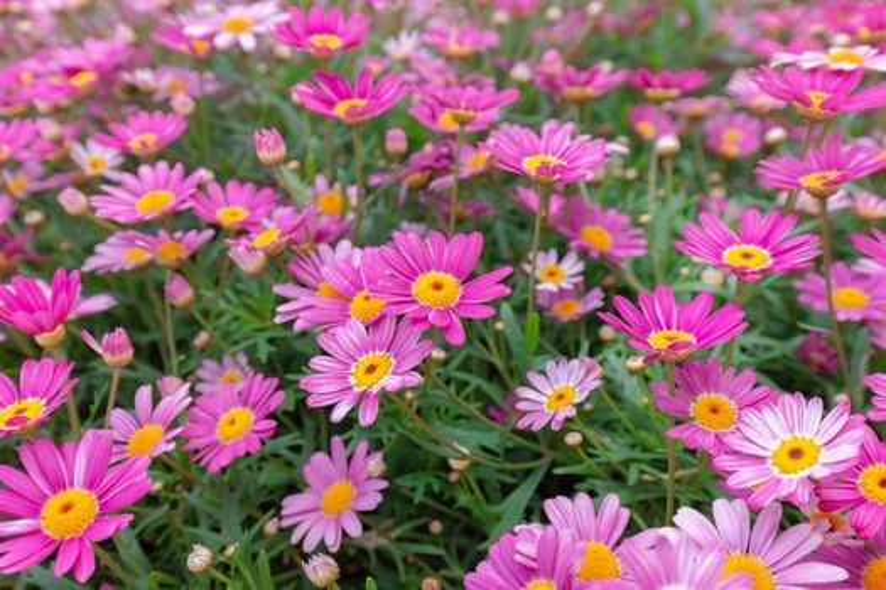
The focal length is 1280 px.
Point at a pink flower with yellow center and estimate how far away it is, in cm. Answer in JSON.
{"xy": [334, 496], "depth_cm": 40.1}
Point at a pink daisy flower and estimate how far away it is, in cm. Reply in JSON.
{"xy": [674, 324], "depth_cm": 37.3}
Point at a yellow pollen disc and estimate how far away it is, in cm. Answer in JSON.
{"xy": [68, 513], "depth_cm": 35.5}
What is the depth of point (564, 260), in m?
0.471
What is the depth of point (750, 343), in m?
0.462
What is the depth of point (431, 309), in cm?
36.4
